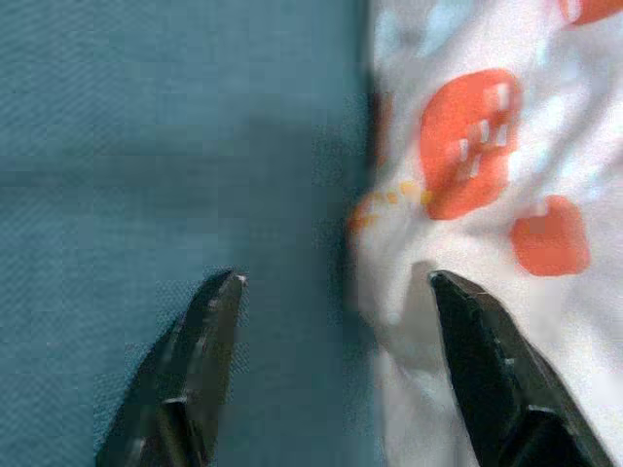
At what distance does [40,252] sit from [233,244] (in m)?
0.051

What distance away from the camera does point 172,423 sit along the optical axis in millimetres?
70

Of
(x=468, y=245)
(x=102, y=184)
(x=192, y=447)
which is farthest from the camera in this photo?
(x=468, y=245)

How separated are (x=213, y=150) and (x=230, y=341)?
0.195 feet

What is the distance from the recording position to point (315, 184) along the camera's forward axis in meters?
0.150

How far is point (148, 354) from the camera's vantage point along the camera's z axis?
0.251 ft

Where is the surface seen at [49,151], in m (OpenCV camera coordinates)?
(-0.059, -0.018, 0.090)

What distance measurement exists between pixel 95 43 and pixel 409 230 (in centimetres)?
10.2

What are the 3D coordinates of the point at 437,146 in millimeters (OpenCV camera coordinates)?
(41, -28, 129)

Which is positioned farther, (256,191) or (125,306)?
(256,191)

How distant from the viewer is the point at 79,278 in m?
0.091

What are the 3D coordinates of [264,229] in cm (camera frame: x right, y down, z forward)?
(-1.6, -0.1, 13.4)

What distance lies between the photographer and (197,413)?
7.4cm

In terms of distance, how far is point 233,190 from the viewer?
0.413ft

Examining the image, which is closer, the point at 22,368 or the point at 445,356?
the point at 22,368

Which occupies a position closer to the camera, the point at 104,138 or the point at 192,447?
the point at 192,447

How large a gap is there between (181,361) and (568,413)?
0.070 m

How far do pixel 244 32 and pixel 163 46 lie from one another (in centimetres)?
3.4

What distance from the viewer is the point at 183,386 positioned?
7.2 cm

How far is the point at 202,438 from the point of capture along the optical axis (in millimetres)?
76

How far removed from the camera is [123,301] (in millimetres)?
97

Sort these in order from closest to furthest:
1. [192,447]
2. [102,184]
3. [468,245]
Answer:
1. [192,447]
2. [102,184]
3. [468,245]

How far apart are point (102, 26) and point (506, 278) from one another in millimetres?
134
